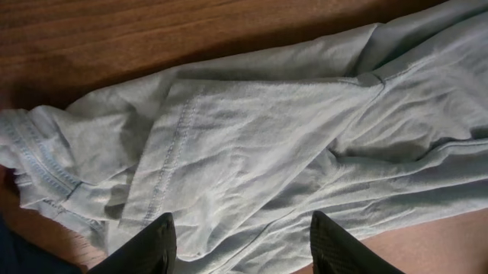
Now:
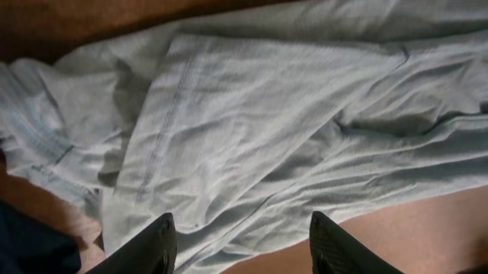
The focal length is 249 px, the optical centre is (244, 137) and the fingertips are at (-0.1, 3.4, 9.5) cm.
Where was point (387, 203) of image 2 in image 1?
[387, 228]
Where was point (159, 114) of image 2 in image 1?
[161, 151]
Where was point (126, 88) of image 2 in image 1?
[132, 128]
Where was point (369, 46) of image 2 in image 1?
[349, 79]
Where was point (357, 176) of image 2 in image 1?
[355, 202]
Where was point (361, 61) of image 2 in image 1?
[343, 93]
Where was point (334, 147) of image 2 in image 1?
[330, 175]
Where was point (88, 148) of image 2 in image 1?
[95, 184]
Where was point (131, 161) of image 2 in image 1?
[135, 196]
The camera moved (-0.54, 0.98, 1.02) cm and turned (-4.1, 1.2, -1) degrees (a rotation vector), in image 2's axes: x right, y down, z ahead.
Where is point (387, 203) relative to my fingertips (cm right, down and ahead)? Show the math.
Match in image 1: (387, 228)
Lens distortion: small
Without the rotation = (387, 228) rotated by (4.1, -1.2, 1) degrees = (376, 210)
Shift in x = 376 − 387 = -11 px
Pixels from centre = 376 − 244 = 132 px
Depth = (focal length × move right − pixels from centre × move ahead) / shift = (249 × (-0.54) − 132 × 1.02) / (-11) = (-134.46 − 134.64) / (-11) = -269.1 / (-11) = 24.5 cm
Right of the camera ≈ 14.2 cm
Down from the camera ≈ 6.6 cm
From the fingertips = (right, down, depth) − fingertips = (14.2, 6.6, 24.5) − (-0.1, 3.4, 9.5) = (14.3, 3.2, 15.0) cm
Between the fingers? no
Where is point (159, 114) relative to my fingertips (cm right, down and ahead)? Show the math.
Match in image 1: (161, 151)
Lens distortion: small
Without the rotation = (161, 151) rotated by (4.1, -1.2, 1) degrees = (155, 132)
Shift in y = 132 − 114 = 18 px
Pixels from centre = 132 − 137 = -5 px
Depth = (focal length × move down − pixels from centre × move ahead) / shift = (249 × 0.98 − (-5) × 1.02) / 18 = (244.02 − (-5.1)) / 18 = 249.12 / 18 = 13.8 cm
Right of the camera = (x − centre x) × depth / focal length = (159 − 244) × 13.8 / 249 = -4.7 cm
Down from the camera = (y − centre y) × depth / focal length = (114 − 137) × 13.8 / 249 = -1.3 cm
From the fingertips = (right, down, depth) − fingertips = (-4.7, -1.3, 13.8) − (-0.1, 3.4, 9.5) = (-4.6, -4.7, 4.3) cm
Between the fingers? no
